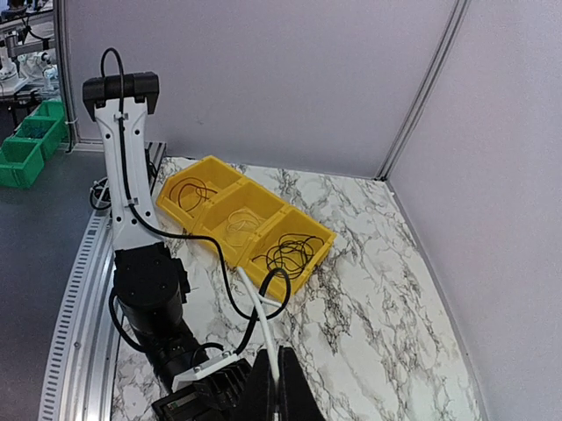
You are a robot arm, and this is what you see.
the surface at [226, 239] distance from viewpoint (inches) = 25.6
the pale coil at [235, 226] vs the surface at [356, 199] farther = surface at [356, 199]
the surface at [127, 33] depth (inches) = 24.8
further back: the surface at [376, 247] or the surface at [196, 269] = surface at [376, 247]
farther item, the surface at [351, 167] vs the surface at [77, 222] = surface at [351, 167]
